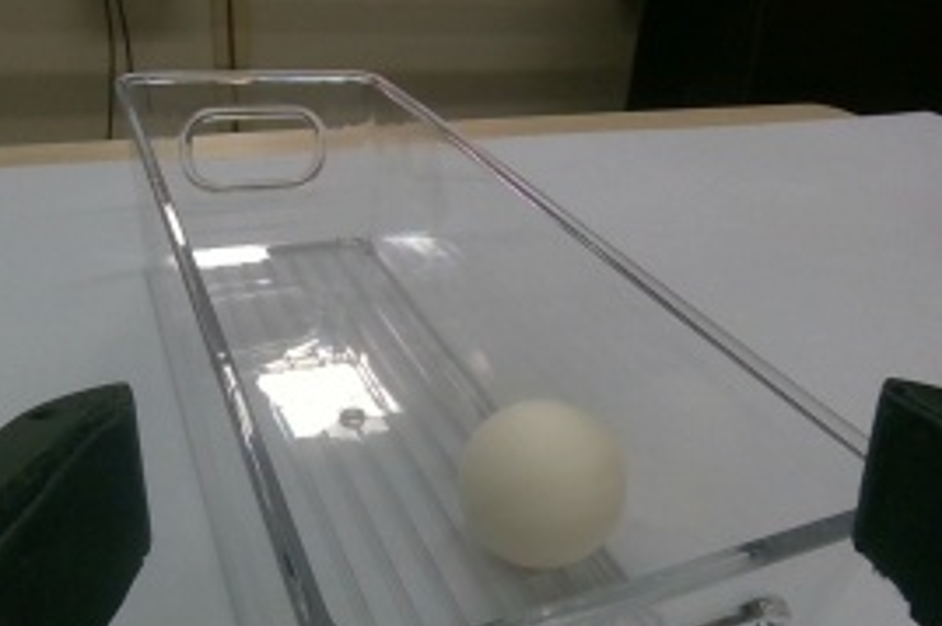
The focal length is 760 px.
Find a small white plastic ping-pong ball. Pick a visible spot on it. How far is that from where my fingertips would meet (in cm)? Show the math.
Where the fingertips would meet: at (489, 414), depth ≈ 11.4 cm
Small white plastic ping-pong ball: at (544, 459), depth ≈ 17.4 cm
Ahead = object depth − fingertip depth = 17.4 − 11.4 = 6.0 cm
Right of the fingertips ≈ 1.8 cm
Down from the fingertips ≈ 1.4 cm
Straight-line distance = √(ahead² + right² + down²) = √(6.0² + 1.8² + 1.4²) = 6.4 cm
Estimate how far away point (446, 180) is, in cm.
25.9
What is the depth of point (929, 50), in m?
1.079
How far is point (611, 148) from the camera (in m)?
0.490
